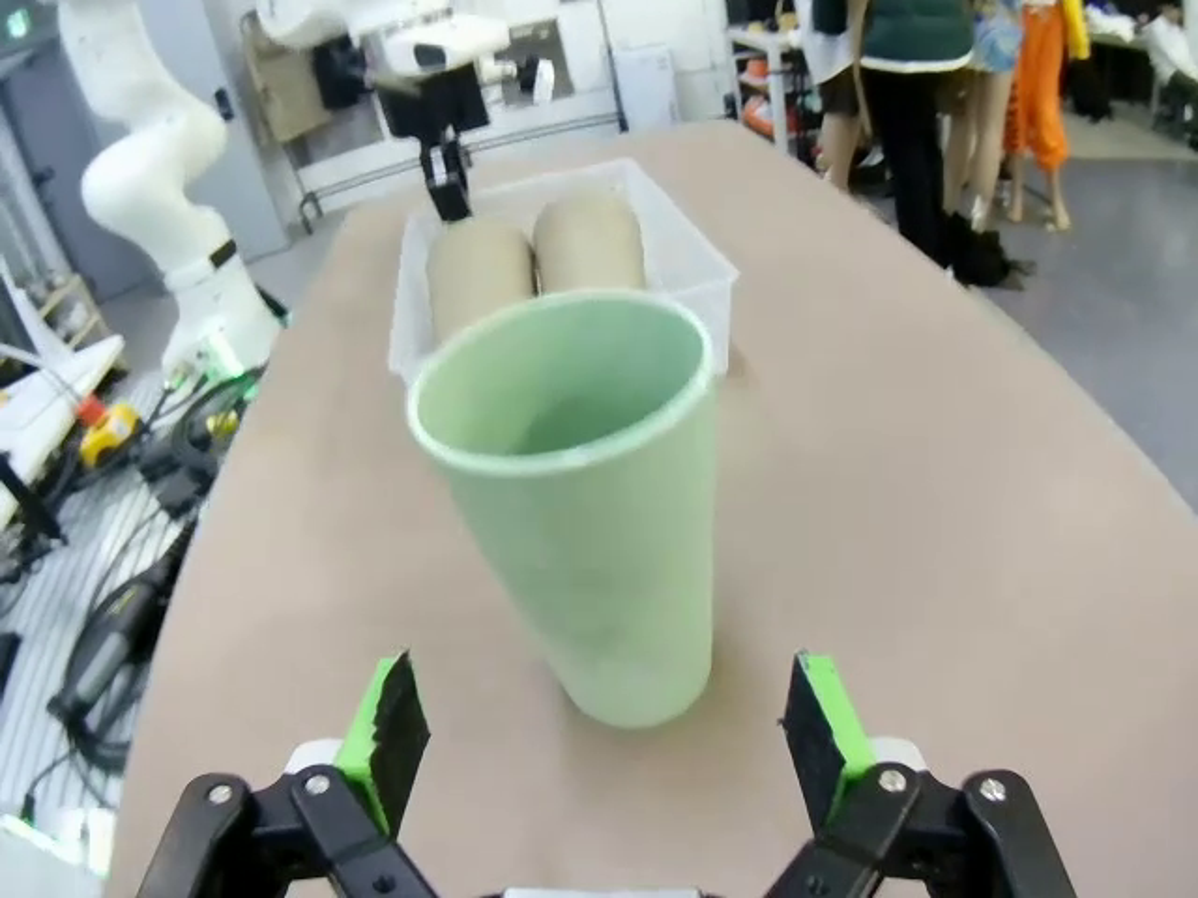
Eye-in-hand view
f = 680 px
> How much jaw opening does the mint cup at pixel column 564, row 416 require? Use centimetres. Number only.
7.1
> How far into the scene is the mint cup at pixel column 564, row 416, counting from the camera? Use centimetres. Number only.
23.2
